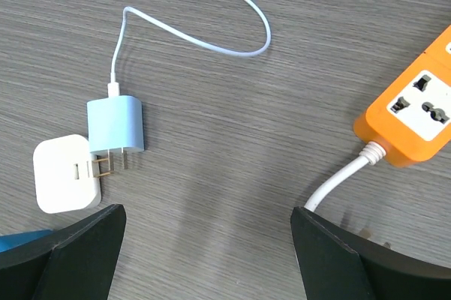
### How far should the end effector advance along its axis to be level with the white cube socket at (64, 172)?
About 83 mm.

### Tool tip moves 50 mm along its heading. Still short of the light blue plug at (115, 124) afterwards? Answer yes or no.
Yes.

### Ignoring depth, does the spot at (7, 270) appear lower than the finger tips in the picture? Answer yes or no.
Yes.

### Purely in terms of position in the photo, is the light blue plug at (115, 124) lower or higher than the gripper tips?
In the photo, the light blue plug at (115, 124) appears higher than the gripper tips.

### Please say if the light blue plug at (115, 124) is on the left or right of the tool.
The answer is left.

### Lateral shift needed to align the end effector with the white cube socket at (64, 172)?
Maybe 124 mm to the left.

